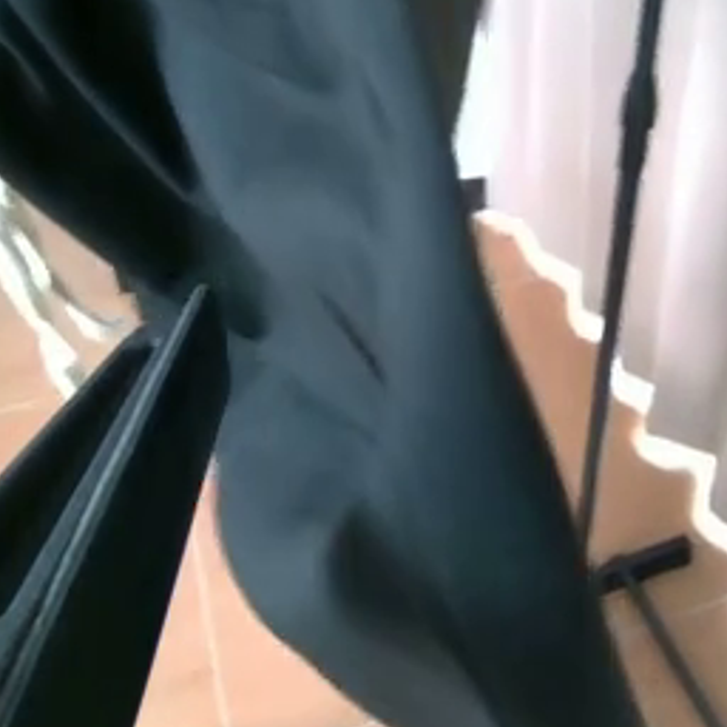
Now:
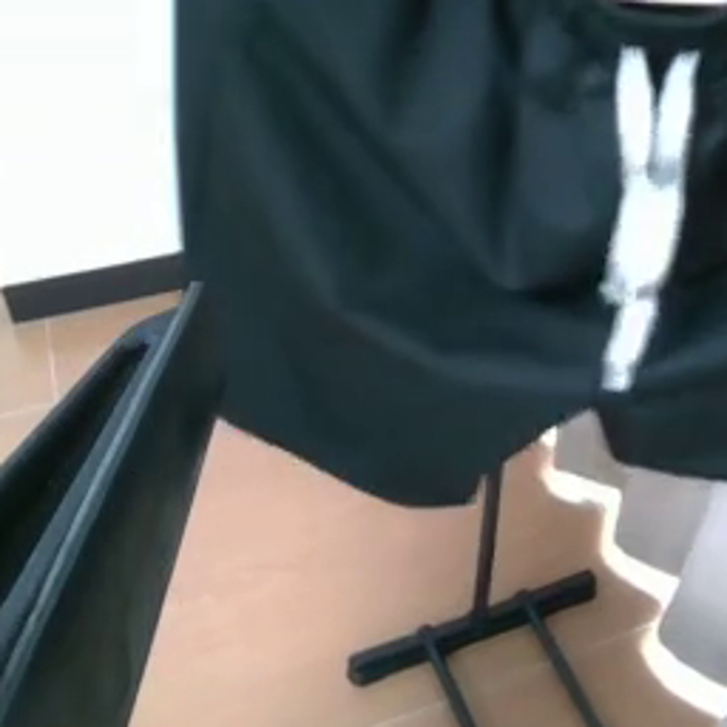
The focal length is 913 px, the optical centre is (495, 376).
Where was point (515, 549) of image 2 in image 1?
[611, 514]
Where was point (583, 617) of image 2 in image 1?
[679, 582]
